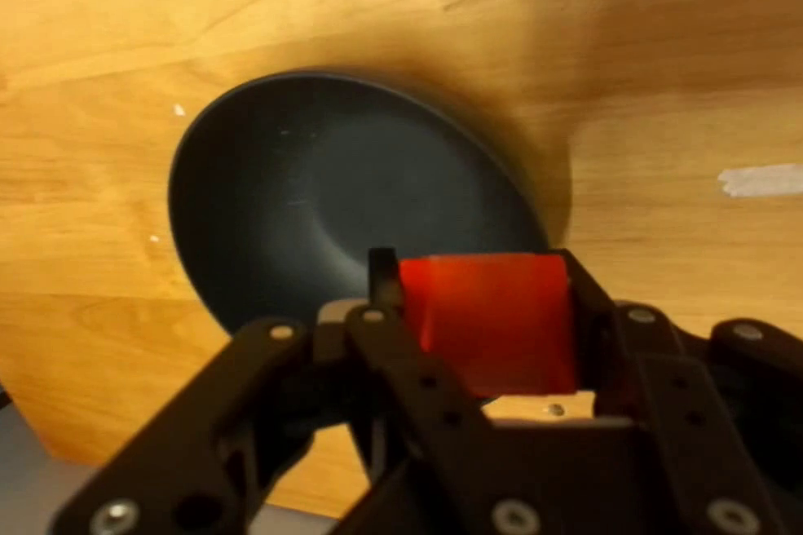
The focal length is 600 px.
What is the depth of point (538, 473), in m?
0.085
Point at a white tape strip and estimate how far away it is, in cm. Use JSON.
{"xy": [785, 180], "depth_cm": 22.9}
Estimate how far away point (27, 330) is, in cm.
50.3
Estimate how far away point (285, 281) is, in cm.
32.5
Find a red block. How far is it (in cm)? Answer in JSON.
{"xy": [491, 324], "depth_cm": 14.2}
